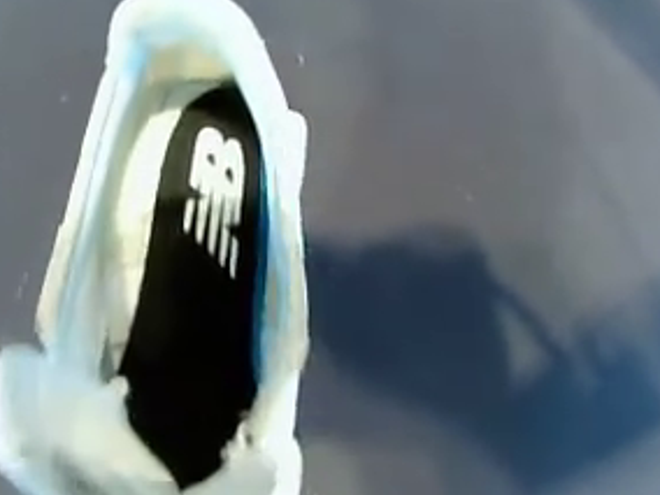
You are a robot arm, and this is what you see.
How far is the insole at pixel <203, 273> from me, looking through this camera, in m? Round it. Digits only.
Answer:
0.19
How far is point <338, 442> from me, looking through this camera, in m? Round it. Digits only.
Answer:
0.24
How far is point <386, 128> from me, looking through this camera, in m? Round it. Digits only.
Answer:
0.26
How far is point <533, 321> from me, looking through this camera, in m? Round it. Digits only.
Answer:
0.27
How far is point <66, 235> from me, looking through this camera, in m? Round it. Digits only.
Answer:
0.14
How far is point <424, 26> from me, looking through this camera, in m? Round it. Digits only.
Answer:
0.27
